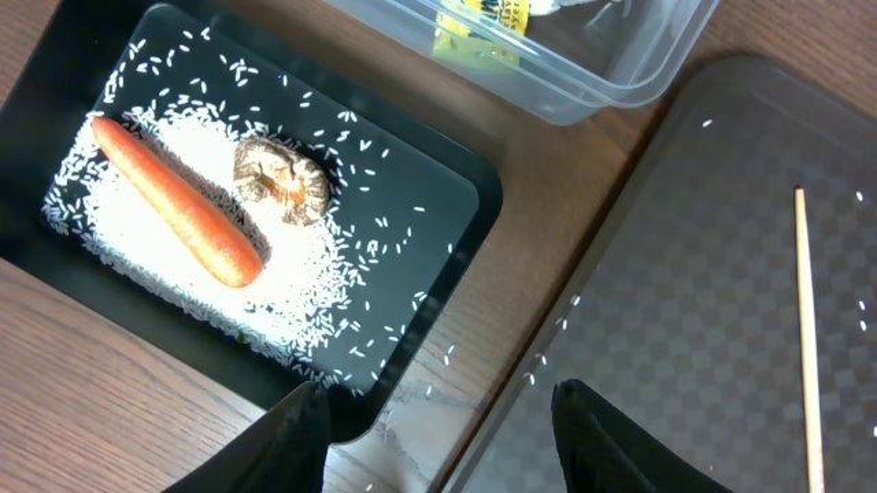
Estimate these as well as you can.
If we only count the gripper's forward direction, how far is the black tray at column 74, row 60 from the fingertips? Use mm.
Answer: About 218 millimeters.
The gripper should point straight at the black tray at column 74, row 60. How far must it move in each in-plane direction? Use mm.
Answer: That's 223 millimeters left and 56 millimeters up.
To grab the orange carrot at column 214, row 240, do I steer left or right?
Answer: Left.
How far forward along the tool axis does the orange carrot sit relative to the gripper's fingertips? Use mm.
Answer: 164 millimeters more.
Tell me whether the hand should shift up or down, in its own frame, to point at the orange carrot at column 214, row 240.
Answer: It's down in the gripper's frame.
